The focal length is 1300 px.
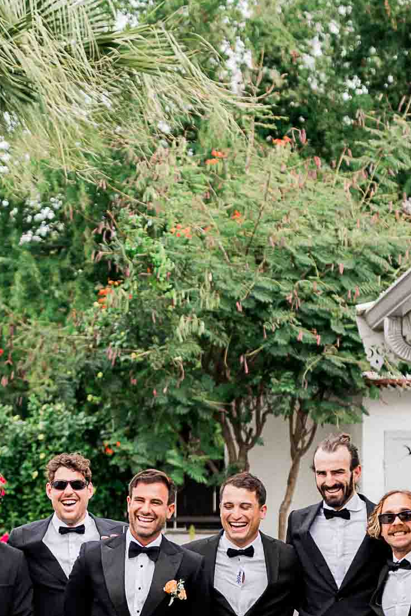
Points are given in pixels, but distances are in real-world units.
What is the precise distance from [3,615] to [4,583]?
0.13m

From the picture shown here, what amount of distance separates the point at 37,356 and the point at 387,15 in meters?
8.75

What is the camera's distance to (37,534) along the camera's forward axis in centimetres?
569

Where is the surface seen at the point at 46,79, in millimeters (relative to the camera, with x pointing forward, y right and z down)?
(8724, -1058, -1509)

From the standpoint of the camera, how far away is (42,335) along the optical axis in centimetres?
1391

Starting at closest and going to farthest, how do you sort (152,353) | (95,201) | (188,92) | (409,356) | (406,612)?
(406,612), (409,356), (188,92), (152,353), (95,201)

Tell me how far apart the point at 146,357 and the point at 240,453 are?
1.62 meters

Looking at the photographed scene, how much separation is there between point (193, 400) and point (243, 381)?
0.73 meters

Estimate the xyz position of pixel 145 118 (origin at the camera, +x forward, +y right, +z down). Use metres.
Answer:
(10.46, -0.48, -1.50)

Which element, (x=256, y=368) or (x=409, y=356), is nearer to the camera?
(x=409, y=356)

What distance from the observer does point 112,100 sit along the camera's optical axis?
385 inches

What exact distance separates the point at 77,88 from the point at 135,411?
4.49 metres

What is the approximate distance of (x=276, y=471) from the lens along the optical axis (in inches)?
551

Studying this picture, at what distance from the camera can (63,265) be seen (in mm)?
16438

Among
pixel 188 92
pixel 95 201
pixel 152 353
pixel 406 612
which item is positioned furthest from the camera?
pixel 95 201

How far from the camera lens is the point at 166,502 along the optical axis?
5.22 metres

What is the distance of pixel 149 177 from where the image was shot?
13.6m

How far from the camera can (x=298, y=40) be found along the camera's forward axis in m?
19.2

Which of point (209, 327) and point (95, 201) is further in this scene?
point (95, 201)

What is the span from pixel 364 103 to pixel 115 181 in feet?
19.6

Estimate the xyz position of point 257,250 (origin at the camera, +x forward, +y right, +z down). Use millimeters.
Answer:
(13065, 523, -567)

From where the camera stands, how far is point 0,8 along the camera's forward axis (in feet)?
28.9

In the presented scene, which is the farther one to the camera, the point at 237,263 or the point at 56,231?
the point at 56,231
